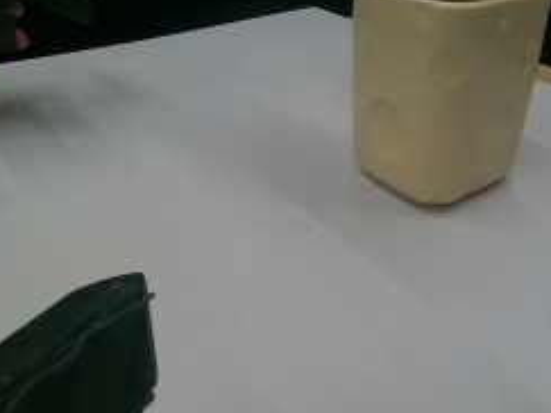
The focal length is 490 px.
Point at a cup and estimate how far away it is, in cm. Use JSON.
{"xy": [450, 87], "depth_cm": 23.5}
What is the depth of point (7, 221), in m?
0.279
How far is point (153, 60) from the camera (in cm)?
48.7
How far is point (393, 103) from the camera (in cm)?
25.8
